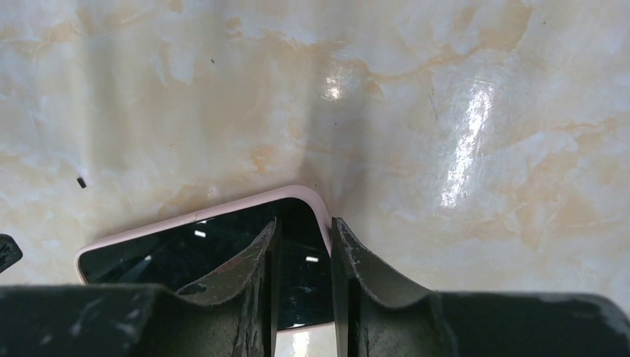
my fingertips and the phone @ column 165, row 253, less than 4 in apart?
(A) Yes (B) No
(A) Yes
